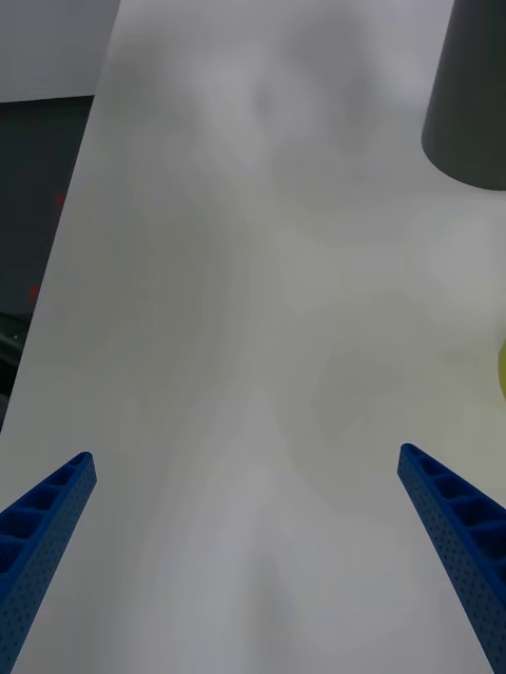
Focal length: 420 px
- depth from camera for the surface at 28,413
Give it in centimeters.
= 33.5
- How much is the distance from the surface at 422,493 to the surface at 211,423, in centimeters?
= 21.3
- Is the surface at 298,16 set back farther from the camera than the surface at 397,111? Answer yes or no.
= yes
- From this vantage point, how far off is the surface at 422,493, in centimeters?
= 13.7
